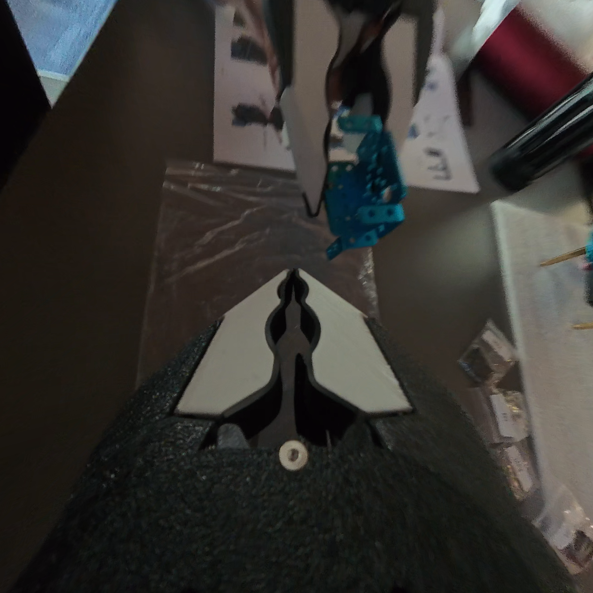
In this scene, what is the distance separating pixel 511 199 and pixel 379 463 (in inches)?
14.61

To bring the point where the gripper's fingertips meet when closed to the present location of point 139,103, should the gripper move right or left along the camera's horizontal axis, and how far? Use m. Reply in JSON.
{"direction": "left", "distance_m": 0.133}

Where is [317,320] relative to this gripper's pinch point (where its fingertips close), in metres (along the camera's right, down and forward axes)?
(0.009, 0.024, -0.057)

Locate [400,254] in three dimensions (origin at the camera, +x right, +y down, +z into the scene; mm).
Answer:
(98, -40, 234)

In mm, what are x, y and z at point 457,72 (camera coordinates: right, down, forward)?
(219, -304, 338)

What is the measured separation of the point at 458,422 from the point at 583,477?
0.276m

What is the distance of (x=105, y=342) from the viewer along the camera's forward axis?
0.158m

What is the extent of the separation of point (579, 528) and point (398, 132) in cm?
31.7

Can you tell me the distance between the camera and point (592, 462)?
214mm

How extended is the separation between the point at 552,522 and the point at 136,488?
0.291 meters

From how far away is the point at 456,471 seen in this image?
52mm

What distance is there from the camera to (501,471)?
0.195 meters

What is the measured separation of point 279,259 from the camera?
20.3 centimetres

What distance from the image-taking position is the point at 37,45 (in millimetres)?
1076

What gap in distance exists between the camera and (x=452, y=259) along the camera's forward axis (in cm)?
24.7

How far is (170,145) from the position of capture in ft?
0.682

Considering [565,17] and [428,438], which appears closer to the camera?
[428,438]

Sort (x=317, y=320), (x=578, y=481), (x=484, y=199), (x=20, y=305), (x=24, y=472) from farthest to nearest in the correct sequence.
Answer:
(x=484, y=199) > (x=578, y=481) > (x=20, y=305) > (x=24, y=472) > (x=317, y=320)

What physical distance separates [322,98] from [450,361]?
0.216m

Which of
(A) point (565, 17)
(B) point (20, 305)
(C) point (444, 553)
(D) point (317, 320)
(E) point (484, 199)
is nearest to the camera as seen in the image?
(C) point (444, 553)

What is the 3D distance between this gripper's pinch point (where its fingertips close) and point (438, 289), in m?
0.157

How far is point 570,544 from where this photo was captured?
18.3 cm

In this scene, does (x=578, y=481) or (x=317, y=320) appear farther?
(x=578, y=481)

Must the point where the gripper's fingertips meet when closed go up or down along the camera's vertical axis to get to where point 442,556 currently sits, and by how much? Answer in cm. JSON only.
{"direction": "down", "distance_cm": 5.6}

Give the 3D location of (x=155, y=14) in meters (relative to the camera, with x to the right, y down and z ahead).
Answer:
(-0.137, -0.274, 0.242)

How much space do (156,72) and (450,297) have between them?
1.111ft

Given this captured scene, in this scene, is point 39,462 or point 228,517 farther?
point 39,462
